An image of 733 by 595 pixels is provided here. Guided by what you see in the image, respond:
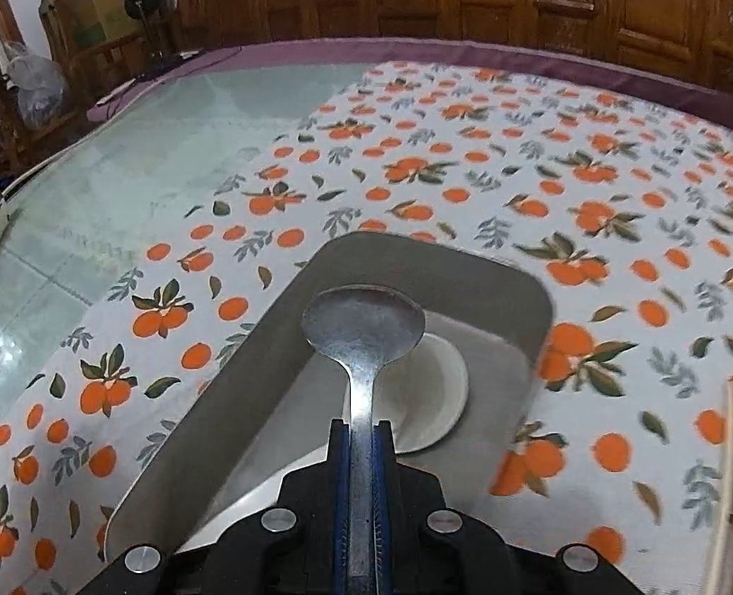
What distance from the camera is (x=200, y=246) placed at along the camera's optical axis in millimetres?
341

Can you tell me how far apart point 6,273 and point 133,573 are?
538 millimetres

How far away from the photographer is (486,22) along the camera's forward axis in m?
1.010

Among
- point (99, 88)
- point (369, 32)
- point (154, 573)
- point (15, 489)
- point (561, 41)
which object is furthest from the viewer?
point (99, 88)

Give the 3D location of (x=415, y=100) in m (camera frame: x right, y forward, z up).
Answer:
(0.059, 0.488, 0.239)

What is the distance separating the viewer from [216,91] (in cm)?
66.5

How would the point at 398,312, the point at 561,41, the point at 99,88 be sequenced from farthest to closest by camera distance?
the point at 99,88 > the point at 561,41 > the point at 398,312

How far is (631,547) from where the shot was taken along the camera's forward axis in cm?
14.7

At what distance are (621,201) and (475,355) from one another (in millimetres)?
207

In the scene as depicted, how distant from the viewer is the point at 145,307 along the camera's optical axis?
0.300 metres

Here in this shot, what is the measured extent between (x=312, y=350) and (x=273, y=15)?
1.530m

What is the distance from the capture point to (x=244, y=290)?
0.295 m

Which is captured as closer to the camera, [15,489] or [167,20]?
[15,489]

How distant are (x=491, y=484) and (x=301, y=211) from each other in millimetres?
253

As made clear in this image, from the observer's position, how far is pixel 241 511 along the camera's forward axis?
0.163 m

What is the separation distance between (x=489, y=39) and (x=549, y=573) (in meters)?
1.282

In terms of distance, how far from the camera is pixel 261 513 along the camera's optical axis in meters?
0.077

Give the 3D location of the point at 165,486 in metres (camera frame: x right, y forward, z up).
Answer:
(-0.086, 0.160, -0.080)

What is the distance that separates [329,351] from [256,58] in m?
1.365

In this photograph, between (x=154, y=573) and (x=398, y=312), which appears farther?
(x=398, y=312)

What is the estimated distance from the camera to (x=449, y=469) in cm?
18.8

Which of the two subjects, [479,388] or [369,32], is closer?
[479,388]

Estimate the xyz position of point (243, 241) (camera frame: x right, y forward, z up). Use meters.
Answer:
(-0.097, 0.336, 0.045)
